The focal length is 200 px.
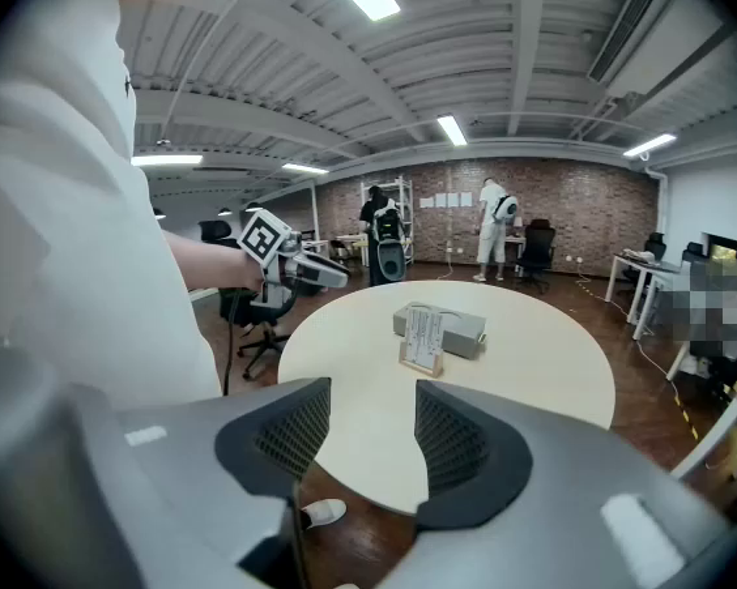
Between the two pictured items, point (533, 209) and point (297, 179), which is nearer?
point (533, 209)

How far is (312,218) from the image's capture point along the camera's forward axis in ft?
17.141

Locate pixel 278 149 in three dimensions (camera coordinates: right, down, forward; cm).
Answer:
(-190.2, -303.7, 338.8)

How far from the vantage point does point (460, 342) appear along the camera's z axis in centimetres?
45.7

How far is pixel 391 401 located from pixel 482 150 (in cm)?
453.0

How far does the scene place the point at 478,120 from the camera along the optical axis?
1.967 meters

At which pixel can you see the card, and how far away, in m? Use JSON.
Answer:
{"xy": [424, 334], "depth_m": 0.450}

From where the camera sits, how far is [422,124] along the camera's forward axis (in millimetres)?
2782

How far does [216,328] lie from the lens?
2.277 metres

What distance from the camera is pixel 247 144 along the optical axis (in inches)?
113.77

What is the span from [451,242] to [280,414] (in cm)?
453.7

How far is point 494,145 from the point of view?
9.075ft

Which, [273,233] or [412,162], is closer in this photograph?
[273,233]

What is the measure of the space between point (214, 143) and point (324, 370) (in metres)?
4.456

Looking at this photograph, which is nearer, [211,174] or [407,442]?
[407,442]

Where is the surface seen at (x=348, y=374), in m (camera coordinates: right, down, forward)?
(-0.047, 0.186, 0.444)

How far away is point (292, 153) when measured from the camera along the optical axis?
3.670 m

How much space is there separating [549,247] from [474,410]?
364.8 cm
